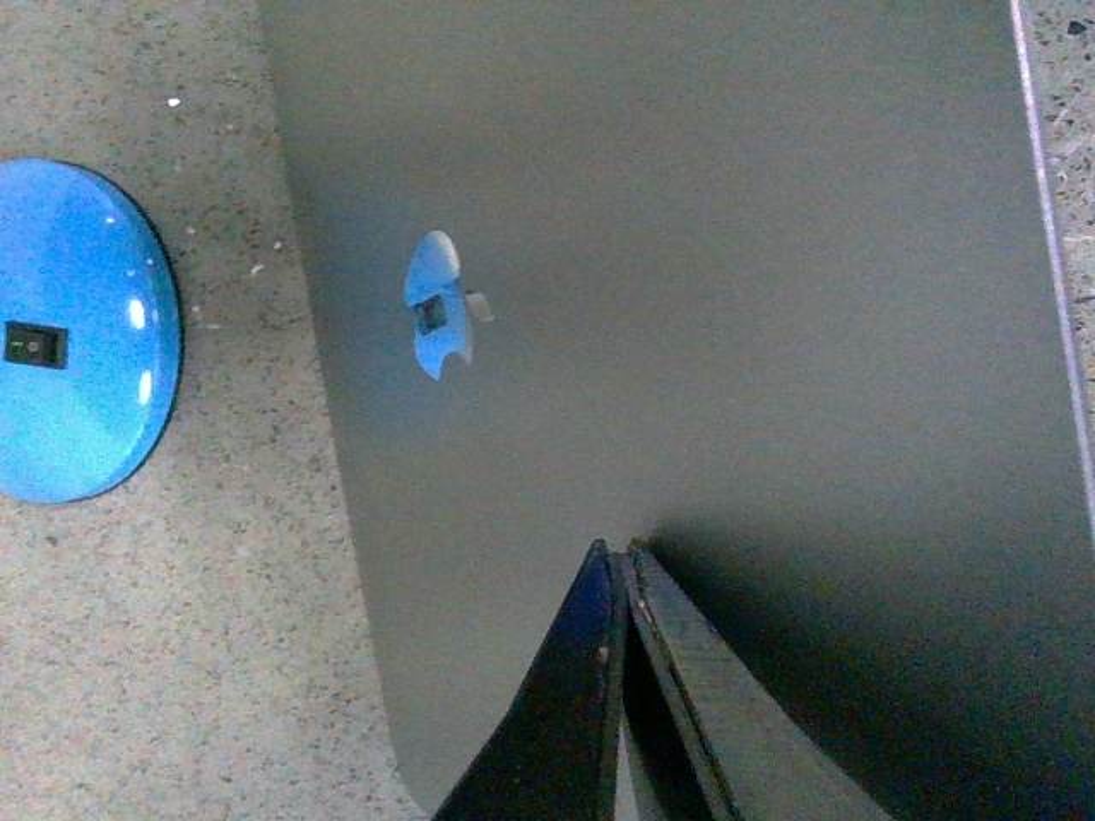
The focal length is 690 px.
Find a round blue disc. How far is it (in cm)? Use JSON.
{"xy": [77, 334], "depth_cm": 24.6}
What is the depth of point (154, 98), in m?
0.257
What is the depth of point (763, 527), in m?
0.085
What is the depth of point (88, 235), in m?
0.252
